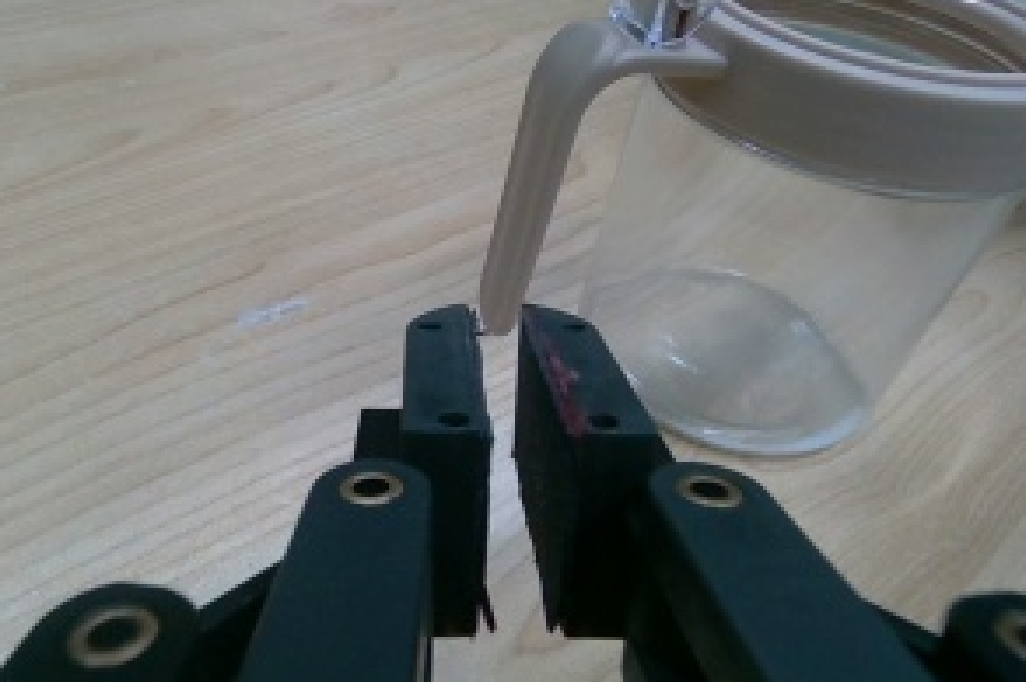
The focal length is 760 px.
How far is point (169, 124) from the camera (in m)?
0.279
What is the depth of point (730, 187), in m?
0.145
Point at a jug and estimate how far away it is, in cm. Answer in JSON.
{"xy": [866, 96], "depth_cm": 12.2}
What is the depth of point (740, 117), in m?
0.135
